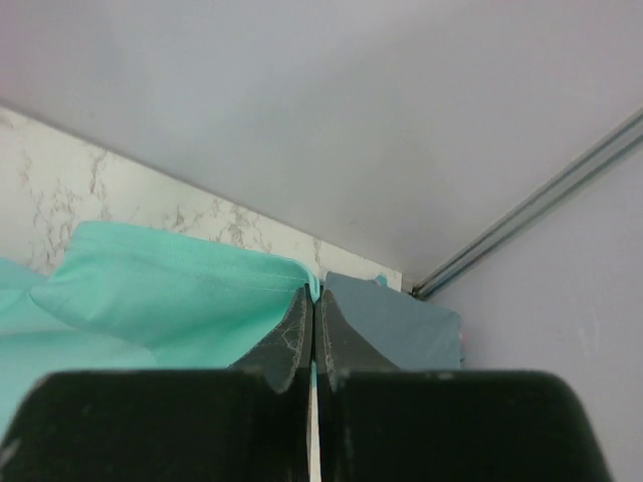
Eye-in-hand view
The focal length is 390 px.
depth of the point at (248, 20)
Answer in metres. about 0.492 metres
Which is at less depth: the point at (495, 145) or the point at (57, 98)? the point at (495, 145)
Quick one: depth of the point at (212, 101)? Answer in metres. about 0.595 metres
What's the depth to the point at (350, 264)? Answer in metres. about 0.785 metres
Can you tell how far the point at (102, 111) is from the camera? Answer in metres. about 0.650 metres
